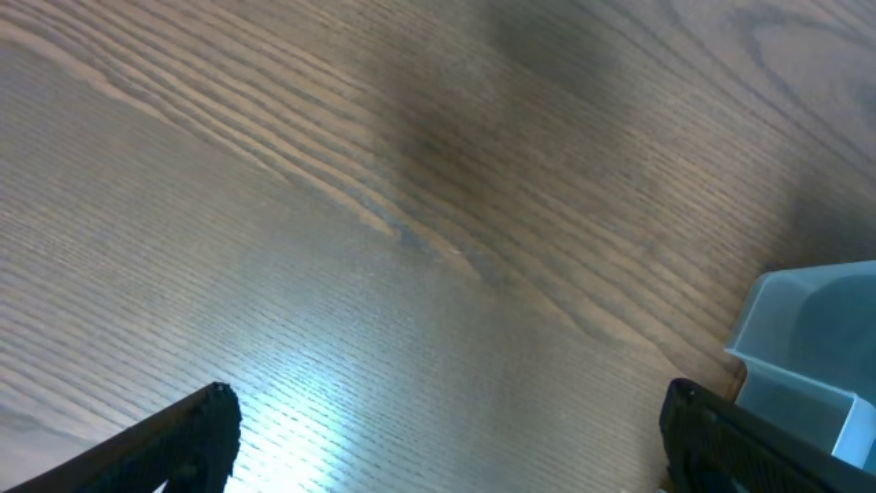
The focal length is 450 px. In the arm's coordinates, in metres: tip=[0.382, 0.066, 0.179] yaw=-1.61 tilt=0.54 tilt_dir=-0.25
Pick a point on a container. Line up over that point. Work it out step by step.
Container: pixel (801, 341)
Going straight down, the gripper lands at: (402, 321)
Error right in the picture ≈ 0.211 m
Error up in the picture ≈ -0.004 m
Picture right, in the arm's axes = (cos(yaw), sin(yaw)) = (cos(-1.61), sin(-1.61)) = (-0.039, -0.999)
Picture up, in the arm's axes = (-sin(yaw), cos(yaw)) = (0.999, -0.039)
Move = error right * picture right + error up * picture up = 0.211 * (-0.039, -0.999) + (-0.004) * (0.999, -0.039) = (-0.012, -0.211) m
New position = tip + move = (0.382, 0.066) + (-0.012, -0.211) = (0.370, -0.145) m
Length of the move = sqrt((-0.012)^2 + (-0.211)^2) = 0.211 m
Lined up before the move (within 0.02 m)? 0.211 >= 0.02, so no
